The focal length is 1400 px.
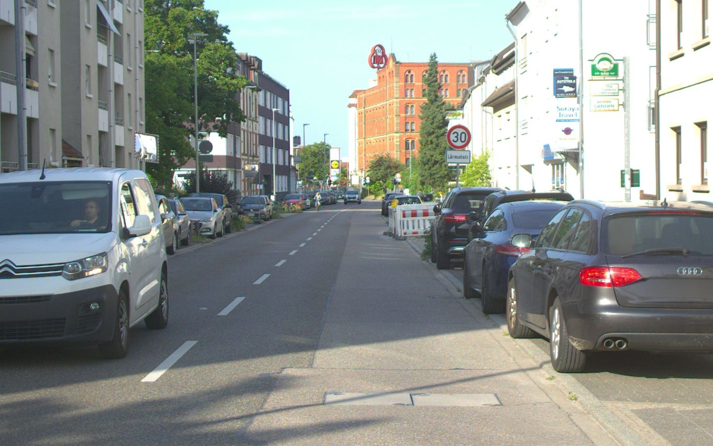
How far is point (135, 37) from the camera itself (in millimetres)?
64064

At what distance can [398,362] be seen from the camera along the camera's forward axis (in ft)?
41.2

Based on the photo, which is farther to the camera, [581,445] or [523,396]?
[523,396]

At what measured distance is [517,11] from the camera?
6378 centimetres

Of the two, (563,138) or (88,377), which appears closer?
(88,377)

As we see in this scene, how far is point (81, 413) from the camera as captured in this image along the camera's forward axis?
961 cm

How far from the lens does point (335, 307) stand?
1806cm

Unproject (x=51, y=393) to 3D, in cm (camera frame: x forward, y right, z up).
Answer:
(1066, -231, -129)

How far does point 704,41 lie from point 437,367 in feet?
70.5

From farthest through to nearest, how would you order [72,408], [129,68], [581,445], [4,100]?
[129,68] → [4,100] → [72,408] → [581,445]

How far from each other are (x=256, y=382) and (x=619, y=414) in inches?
120

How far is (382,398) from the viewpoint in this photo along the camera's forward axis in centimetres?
1041

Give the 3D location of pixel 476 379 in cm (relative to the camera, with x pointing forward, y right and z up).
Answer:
(1136, 97, -126)

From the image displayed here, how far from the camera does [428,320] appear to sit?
1648 cm

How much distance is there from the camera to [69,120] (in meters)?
49.8

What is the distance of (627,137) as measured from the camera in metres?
45.3

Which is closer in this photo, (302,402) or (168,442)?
(168,442)

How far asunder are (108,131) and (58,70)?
868cm

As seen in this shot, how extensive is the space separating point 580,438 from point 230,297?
37.8 ft

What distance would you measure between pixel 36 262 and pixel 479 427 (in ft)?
17.0

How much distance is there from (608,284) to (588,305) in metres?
0.26

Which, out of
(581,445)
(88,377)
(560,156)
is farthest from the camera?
(560,156)

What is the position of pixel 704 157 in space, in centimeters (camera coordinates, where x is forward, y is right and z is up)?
(3184, 793, 148)
